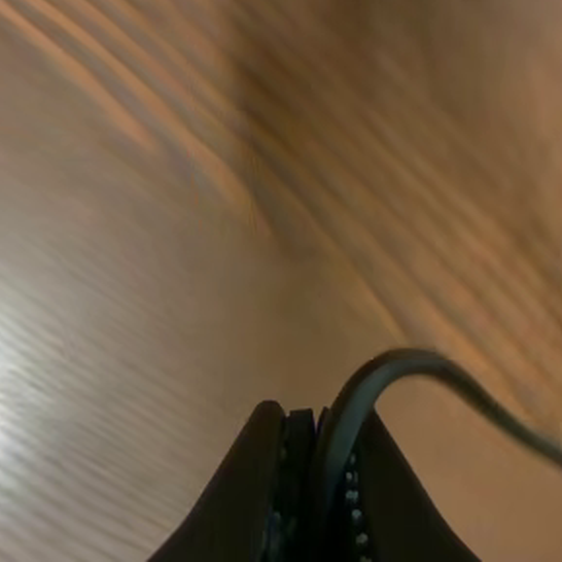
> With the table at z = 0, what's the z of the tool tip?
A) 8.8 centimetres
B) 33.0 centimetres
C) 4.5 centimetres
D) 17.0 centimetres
D)
